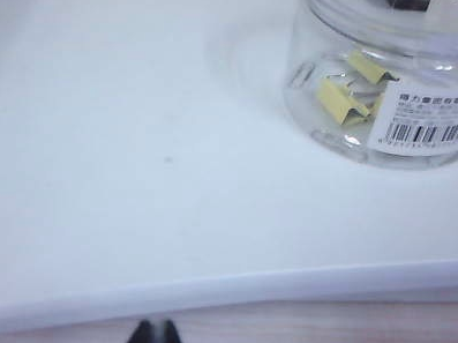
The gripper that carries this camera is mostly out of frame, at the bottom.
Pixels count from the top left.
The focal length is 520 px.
L/R offset from the gripper to the jar located at (414, 50)	right: 8.7 cm
left/right shift for the yellow clip located at (347, 112)	right: 6.9 cm
gripper-frame vertical shift to the jar located at (414, 50)	up: 0.6 cm
